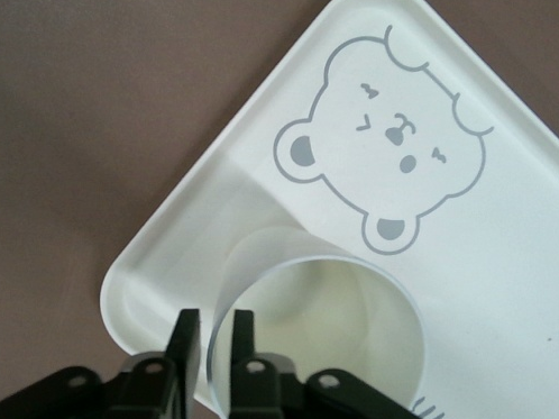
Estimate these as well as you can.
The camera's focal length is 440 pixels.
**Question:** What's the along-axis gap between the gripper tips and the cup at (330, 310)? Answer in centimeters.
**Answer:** 5 cm

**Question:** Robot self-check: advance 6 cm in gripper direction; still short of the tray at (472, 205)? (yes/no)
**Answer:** yes

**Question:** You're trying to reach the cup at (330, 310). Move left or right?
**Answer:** right

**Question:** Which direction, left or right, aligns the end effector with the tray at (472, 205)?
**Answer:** right

